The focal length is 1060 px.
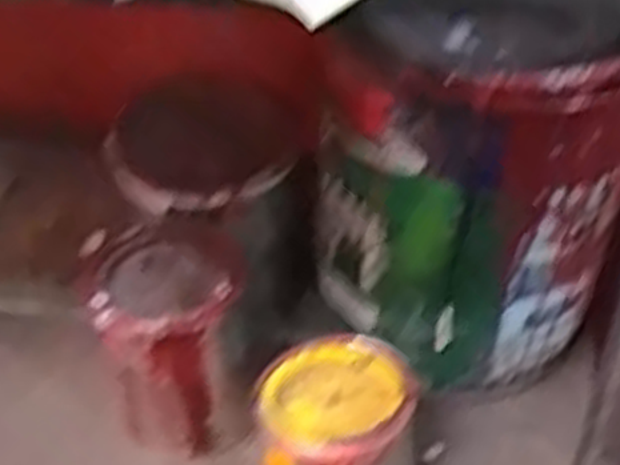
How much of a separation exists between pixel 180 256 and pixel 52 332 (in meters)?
0.134

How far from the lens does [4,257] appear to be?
0.666 meters

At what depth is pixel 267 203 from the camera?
1.819ft

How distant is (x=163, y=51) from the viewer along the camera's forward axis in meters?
0.770

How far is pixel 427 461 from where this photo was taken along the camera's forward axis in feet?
1.819

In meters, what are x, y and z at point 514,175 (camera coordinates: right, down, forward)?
(0.091, -0.026, 0.466)

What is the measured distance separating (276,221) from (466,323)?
11.4cm

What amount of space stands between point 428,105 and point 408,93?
0.42 inches

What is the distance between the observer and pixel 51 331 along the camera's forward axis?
63.9 centimetres

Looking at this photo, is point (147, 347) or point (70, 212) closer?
point (147, 347)

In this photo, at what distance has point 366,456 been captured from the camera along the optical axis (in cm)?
48.3

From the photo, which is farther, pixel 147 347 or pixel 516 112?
pixel 147 347

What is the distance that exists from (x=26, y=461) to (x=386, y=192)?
0.238 meters

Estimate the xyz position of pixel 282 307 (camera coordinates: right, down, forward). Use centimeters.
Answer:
(-1.5, 4.3, 61.7)

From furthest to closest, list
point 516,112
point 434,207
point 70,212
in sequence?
point 70,212 → point 434,207 → point 516,112

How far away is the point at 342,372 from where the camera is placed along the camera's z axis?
20.44 inches

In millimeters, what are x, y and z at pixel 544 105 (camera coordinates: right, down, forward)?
(100, -55, 446)

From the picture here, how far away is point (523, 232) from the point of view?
49.1 cm

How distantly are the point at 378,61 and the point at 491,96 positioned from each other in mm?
61

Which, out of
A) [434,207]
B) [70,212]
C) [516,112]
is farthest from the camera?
[70,212]

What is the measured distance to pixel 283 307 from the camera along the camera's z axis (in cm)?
61.8

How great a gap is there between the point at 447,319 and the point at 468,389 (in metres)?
0.055
